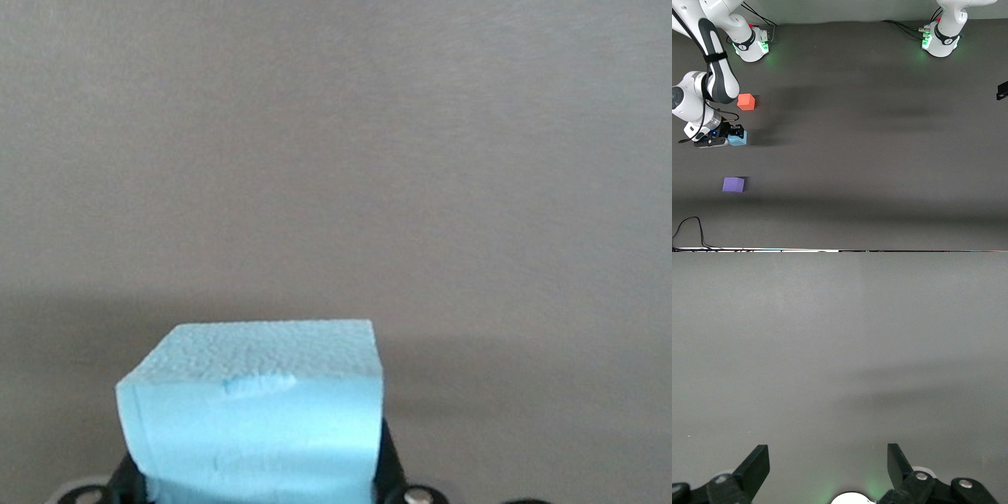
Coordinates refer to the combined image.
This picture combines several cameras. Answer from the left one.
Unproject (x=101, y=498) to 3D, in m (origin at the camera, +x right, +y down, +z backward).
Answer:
(-0.048, 0.050, -0.116)

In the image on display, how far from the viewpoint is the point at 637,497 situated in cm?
26.8

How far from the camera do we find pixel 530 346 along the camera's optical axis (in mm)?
260

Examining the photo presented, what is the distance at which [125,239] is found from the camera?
0.828ft

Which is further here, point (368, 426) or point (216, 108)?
point (216, 108)

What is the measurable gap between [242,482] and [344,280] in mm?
139

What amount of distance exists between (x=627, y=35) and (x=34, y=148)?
0.254 m

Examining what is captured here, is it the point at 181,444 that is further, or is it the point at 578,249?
the point at 578,249

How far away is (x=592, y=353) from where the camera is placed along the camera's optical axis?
0.855 ft

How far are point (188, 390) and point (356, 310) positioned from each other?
141 millimetres

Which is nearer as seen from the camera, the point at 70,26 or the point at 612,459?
the point at 70,26

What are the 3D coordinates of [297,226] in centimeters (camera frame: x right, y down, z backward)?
(-1.7, -1.1, -25.3)

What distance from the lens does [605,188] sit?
0.832ft

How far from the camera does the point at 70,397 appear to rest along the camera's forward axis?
0.259 m

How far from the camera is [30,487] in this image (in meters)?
0.264

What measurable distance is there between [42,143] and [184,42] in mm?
76

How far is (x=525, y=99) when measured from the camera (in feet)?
0.817
